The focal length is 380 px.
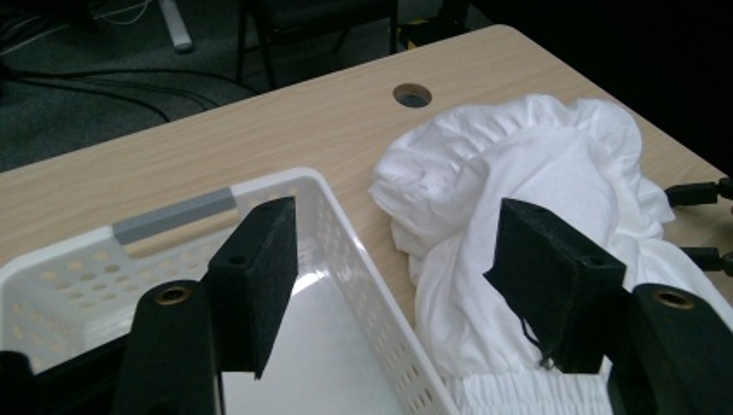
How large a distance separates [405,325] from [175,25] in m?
1.837

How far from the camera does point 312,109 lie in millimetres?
449

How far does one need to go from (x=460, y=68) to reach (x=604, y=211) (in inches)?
13.66

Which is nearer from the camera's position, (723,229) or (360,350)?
(360,350)

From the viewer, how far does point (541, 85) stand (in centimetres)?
50.8

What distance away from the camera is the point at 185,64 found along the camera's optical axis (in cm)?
152.9

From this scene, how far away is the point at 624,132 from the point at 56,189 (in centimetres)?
50.3

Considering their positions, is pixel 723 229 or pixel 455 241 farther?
pixel 723 229

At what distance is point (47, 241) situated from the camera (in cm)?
33.0

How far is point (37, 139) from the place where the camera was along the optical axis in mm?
1258

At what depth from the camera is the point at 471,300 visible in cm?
22.8

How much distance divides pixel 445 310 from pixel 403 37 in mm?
1657

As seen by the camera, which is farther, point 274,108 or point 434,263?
point 274,108

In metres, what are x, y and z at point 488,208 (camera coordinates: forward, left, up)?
(0.239, -0.078, 0.000)

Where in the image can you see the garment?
(535,199)

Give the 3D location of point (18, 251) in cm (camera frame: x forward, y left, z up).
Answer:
(32.2, 30.1, -3.8)

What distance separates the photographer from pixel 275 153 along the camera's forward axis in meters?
0.406

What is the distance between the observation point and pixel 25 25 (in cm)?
155.4
